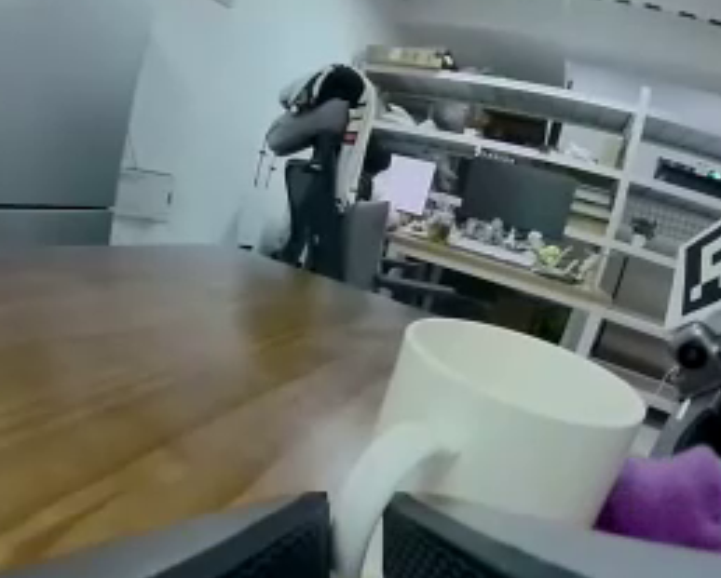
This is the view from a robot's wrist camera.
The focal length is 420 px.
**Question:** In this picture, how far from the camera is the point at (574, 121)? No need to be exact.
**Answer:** The camera is 2.9 meters from the point at (574, 121).

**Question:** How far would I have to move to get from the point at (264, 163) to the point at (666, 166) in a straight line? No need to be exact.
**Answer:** About 3.0 meters.

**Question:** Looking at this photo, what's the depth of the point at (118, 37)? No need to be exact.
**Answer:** 1.0 meters or so.

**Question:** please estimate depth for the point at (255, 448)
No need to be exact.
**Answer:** Close to 0.2 meters.

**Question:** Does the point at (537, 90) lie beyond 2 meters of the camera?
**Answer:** Yes.

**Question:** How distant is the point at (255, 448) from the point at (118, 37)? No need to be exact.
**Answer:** That's roughly 1.3 meters.

